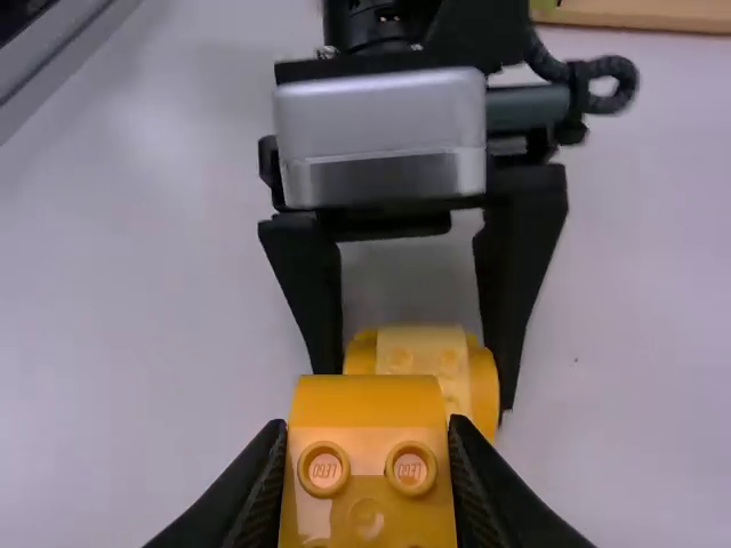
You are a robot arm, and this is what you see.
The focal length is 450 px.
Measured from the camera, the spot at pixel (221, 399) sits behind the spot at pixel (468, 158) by 9.7 centimetres.
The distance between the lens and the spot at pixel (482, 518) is 6.8 centimetres.
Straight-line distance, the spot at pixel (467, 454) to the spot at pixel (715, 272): 22.0 centimetres.
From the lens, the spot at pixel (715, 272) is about 22.4 centimetres away.
